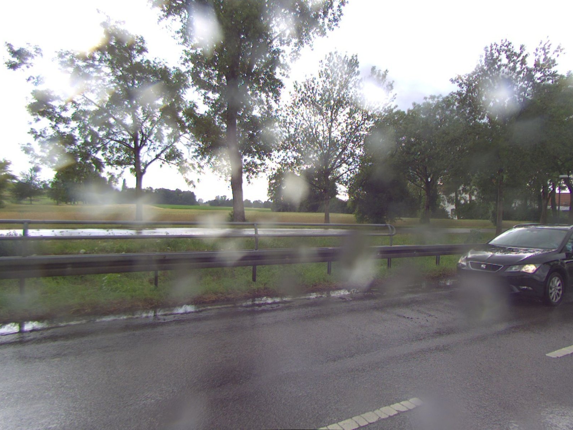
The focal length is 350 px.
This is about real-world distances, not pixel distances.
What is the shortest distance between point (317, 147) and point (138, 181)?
1559cm

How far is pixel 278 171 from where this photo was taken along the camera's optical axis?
2881 cm

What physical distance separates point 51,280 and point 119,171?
18460mm

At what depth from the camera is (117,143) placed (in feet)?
68.2

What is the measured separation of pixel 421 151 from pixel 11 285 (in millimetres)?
33524

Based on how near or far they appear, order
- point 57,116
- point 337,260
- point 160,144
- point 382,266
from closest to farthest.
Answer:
point 382,266 → point 337,260 → point 57,116 → point 160,144

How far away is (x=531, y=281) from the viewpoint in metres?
6.64

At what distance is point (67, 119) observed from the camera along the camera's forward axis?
762 inches

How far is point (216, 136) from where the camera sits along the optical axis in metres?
22.0

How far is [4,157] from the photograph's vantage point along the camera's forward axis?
170ft

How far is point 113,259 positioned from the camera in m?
6.13

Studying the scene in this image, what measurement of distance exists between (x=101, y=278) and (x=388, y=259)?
806cm

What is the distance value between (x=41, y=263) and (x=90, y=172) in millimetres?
17973

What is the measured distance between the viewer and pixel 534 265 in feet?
21.6

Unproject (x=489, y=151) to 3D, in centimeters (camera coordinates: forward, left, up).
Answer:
(2195, -1293, 391)

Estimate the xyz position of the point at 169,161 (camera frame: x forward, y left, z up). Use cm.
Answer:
(2252, 729, 325)

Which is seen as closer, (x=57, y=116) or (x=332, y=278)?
(x=332, y=278)

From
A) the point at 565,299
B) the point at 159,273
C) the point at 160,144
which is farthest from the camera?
the point at 160,144

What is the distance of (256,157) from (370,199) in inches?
515

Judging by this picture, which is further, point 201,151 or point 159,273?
point 201,151

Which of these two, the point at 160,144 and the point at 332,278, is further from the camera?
the point at 160,144

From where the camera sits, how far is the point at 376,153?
1344 inches

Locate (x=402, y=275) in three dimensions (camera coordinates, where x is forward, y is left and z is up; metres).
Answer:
(8.52, -2.85, -1.43)
